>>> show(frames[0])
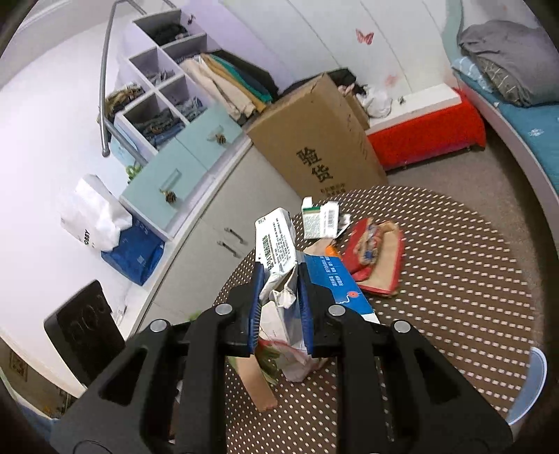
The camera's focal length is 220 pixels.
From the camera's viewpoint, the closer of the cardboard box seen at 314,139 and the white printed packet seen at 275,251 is the white printed packet.
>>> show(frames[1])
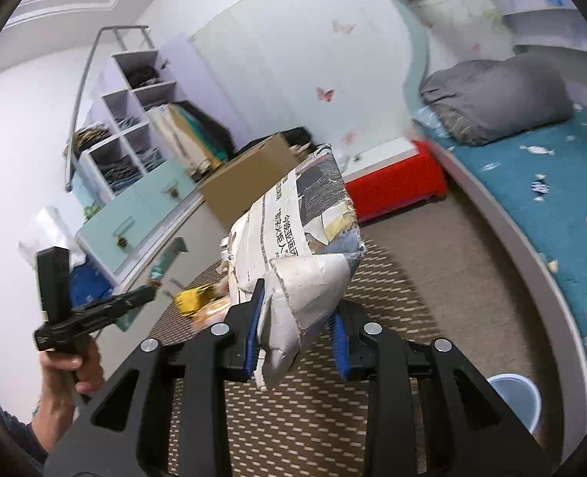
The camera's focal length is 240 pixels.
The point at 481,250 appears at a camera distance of 891 millimetres.
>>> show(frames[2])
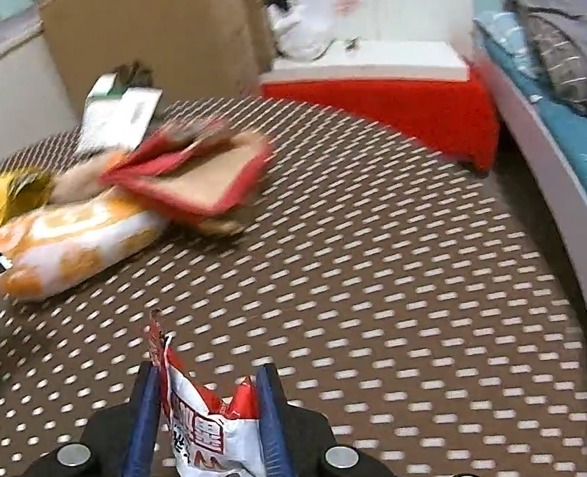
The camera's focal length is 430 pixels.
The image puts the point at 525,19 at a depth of 1092 millimetres.
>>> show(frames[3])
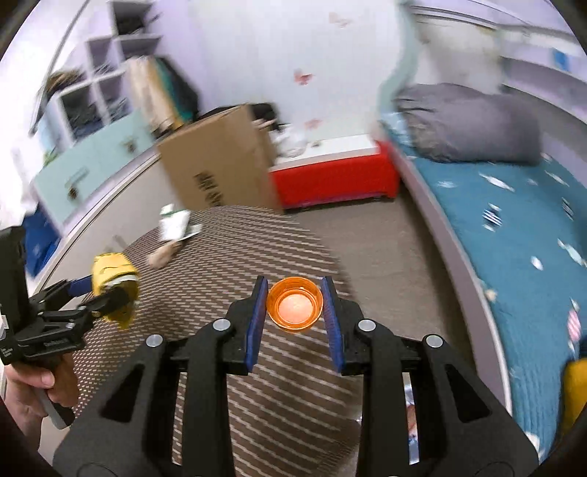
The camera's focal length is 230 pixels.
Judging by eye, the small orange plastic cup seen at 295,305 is 125 millimetres from the camera.
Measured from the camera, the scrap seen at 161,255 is 347 millimetres away.
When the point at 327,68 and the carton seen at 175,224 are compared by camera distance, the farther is the point at 327,68.
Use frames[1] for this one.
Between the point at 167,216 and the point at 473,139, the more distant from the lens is the point at 167,216.
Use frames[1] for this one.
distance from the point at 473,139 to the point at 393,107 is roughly 735 millimetres
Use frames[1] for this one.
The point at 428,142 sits 1244 millimetres from the camera.
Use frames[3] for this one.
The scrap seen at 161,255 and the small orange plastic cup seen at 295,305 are 322 millimetres apart.
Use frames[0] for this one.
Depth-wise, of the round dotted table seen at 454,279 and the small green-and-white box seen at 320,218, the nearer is the round dotted table.
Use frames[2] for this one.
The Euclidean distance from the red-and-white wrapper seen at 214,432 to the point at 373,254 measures 143 millimetres.
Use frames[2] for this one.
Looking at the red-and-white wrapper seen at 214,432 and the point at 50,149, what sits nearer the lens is the red-and-white wrapper seen at 214,432.
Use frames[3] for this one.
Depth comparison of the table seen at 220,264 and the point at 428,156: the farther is the point at 428,156.
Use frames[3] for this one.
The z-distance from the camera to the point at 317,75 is 1285 millimetres.
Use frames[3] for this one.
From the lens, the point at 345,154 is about 1336 millimetres away.
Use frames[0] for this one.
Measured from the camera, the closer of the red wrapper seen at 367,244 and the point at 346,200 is the red wrapper seen at 367,244.
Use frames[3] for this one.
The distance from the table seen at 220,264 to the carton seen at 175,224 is 142 millimetres.
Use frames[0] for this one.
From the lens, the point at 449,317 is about 159 millimetres away.
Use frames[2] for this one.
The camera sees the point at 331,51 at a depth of 1416 millimetres.
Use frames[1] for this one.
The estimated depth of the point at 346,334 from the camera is 80 millimetres.
